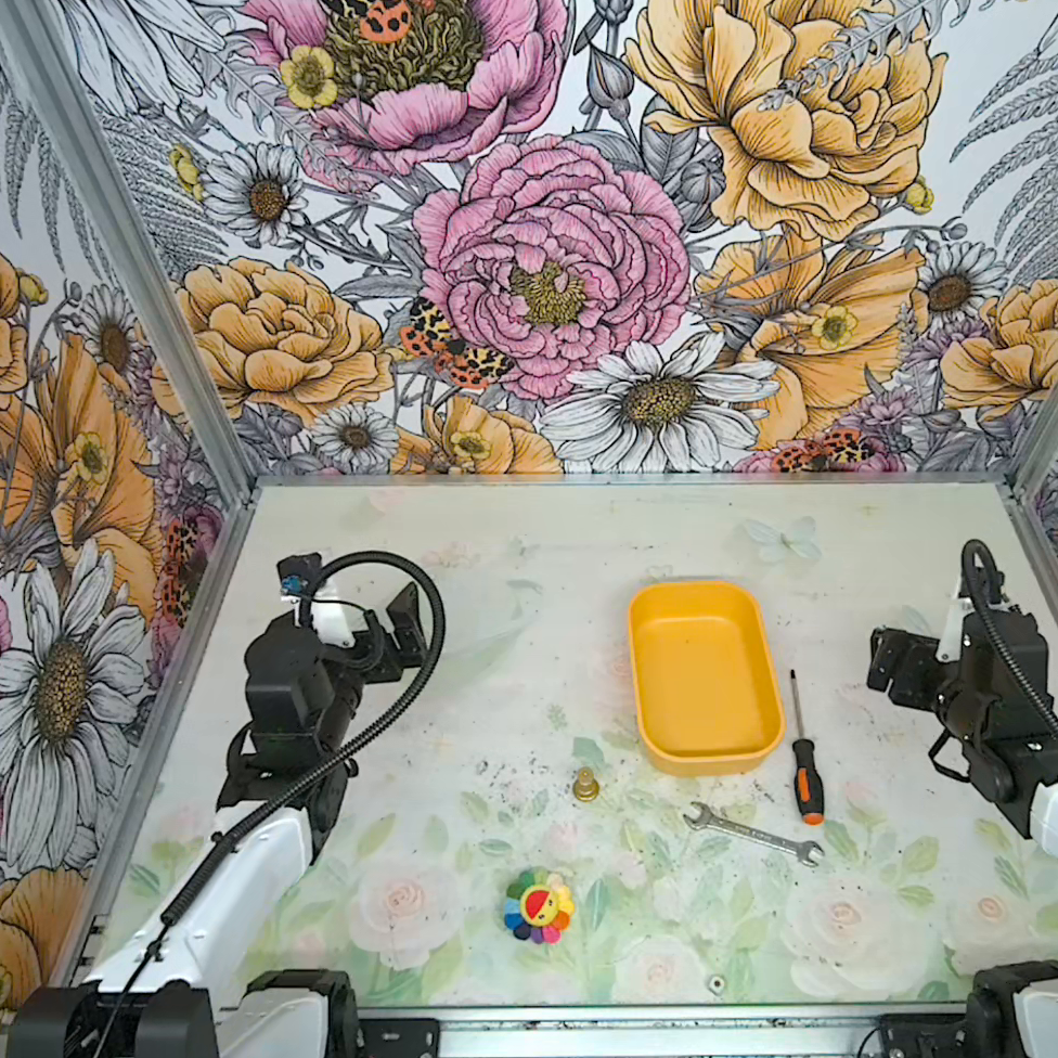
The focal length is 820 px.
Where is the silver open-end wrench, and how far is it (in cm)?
(704, 817), 90.8 cm
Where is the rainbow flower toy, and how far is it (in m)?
(541, 903), 0.831 m
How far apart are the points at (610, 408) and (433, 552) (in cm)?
32.5
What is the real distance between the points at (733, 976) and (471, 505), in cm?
71.9
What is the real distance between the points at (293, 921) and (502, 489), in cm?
64.7
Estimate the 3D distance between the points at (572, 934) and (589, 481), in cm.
68.0
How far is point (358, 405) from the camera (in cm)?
117.8
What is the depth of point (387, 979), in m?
0.803
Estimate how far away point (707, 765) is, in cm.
94.0
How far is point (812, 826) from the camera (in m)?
0.895
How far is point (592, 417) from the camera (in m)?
1.195
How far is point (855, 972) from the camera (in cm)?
80.9
